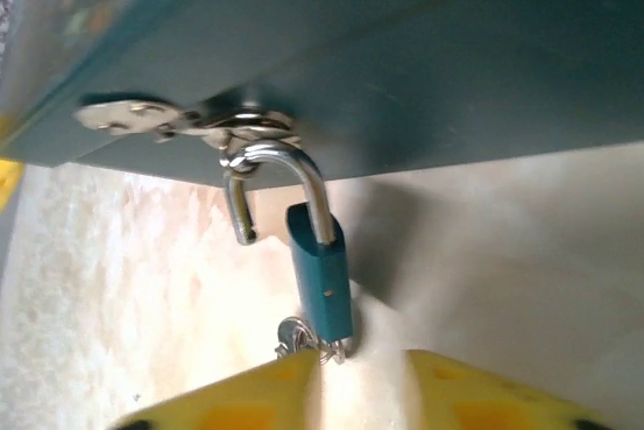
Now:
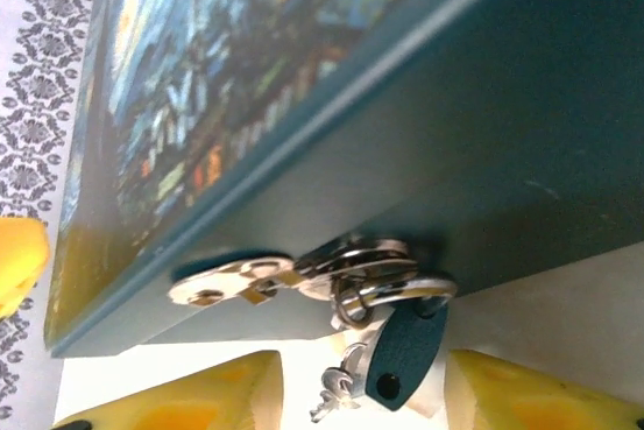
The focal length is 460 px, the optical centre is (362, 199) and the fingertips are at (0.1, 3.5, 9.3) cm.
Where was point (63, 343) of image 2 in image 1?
[6, 143]
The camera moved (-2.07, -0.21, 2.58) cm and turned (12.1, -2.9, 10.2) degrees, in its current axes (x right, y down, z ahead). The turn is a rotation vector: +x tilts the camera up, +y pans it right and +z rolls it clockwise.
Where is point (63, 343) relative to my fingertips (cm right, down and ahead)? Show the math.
Same point in image 1: (6, 143)
Lens distortion: small
With the camera's turn undone = (6, 143) rotated by (-12.1, 2.9, -10.2) degrees = (43, 301)
Disparity in y = 301 - 343 = -42 px
Pixels from centre = 301 - 199 = 102 px
Depth = (focal length * move down - pixels from centre * move ahead) / disparity = (460 * (-0.21) - 102 * 2.58) / (-42) = (-96.6 - 263.16) / (-42) = -359.76 / (-42) = 8.6 cm
Right of the camera = (x - centre x) * depth / focal length = (63 - 362) * 8.6 / 460 = -5.6 cm
Down from the camera = (y - centre y) * depth / focal length = (343 - 199) * 8.6 / 460 = 2.7 cm
From the fingertips = (right, down, depth) - fingertips = (-5.6, 2.7, 8.6) - (0.1, 3.5, 9.3) = (-5.7, -0.8, -0.7) cm
Between the fingers? no
